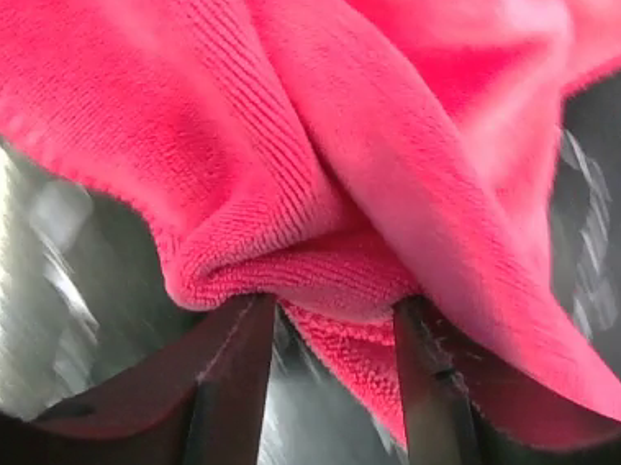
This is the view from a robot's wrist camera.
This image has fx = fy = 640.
Q: I'd like the distance from the camera to point column 443, row 282. (Unit: mm) Number only.
A: 125
Q: How far are point column 125, row 74 and point column 13, row 53 from each other in mm? Number only.
A: 22
Q: Distance of point column 330, row 431 relative to point column 339, row 462 in mm? Number only.
A: 10
Q: How much further away from here is point column 339, row 462 than point column 125, row 74 in mm? Number only.
A: 43
